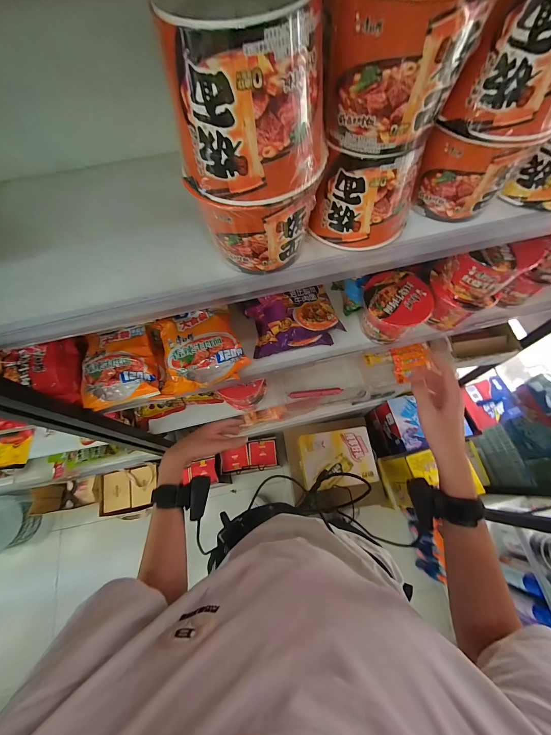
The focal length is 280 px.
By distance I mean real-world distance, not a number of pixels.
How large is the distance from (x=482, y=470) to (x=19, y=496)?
7.184 ft

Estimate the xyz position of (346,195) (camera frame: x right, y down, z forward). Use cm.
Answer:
(8.1, -19.7, 32.5)

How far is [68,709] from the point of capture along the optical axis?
19.2cm

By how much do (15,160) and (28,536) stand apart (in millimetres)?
1796

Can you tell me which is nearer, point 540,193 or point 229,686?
point 229,686

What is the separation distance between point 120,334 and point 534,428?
1.498 metres

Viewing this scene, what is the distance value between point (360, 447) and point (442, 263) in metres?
0.739

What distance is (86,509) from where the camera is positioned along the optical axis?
1.648m

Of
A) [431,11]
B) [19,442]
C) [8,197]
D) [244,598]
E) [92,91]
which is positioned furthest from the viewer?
[19,442]

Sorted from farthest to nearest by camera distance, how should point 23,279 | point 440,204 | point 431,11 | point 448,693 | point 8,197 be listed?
point 8,197, point 23,279, point 440,204, point 448,693, point 431,11

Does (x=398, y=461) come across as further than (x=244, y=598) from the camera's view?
Yes

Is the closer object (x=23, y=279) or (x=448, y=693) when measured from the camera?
(x=448, y=693)

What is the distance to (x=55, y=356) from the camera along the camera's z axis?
0.562m

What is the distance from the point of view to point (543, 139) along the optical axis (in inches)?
11.59

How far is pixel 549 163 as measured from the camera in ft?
1.161

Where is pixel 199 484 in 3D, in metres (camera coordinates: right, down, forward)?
(-0.136, 0.209, 0.507)

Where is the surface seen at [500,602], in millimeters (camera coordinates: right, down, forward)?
(283, 296, 358)

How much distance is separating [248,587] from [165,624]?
0.095 metres

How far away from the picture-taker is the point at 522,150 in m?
0.301

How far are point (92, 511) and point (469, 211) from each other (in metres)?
2.143

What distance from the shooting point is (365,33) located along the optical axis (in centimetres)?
20.9

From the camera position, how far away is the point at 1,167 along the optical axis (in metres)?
0.483

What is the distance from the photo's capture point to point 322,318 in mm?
614
